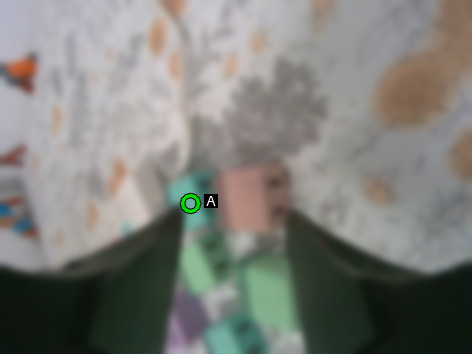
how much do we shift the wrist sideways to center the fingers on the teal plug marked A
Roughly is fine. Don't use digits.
left: thirty-five millimetres
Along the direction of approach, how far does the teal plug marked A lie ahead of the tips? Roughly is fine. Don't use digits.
forty-seven millimetres
